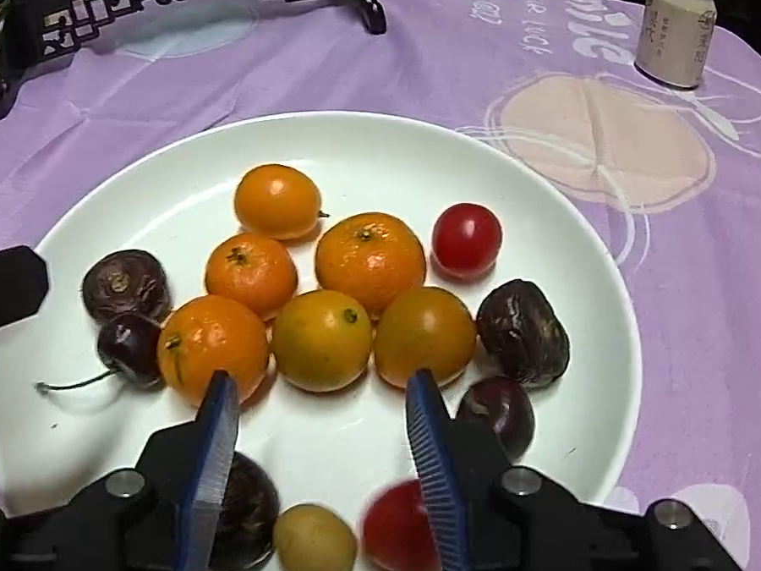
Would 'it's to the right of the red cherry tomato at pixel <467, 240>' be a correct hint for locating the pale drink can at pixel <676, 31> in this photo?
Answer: Yes.
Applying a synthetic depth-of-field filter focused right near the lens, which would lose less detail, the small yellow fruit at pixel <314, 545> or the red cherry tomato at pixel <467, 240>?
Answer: The small yellow fruit.
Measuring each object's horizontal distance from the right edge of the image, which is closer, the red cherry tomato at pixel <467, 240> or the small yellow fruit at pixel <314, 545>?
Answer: The red cherry tomato.
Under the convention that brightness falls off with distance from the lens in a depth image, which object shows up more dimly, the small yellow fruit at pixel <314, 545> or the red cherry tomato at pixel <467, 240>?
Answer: The red cherry tomato.
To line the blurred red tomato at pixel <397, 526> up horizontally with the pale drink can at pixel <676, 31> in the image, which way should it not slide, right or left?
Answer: Left.
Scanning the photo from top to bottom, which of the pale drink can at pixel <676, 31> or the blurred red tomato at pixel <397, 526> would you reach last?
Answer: The blurred red tomato.
